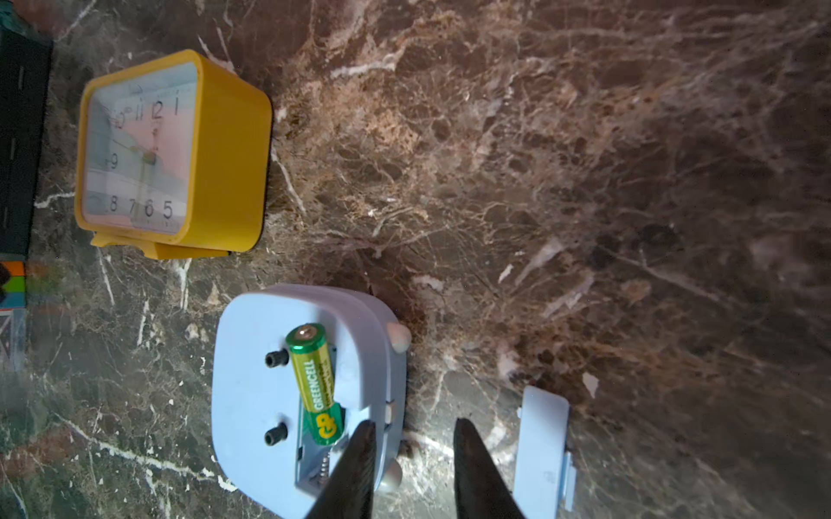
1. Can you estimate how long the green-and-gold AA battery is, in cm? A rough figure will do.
Approximately 5 cm.
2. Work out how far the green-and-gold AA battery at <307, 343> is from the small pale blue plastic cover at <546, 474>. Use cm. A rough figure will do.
Approximately 10 cm.
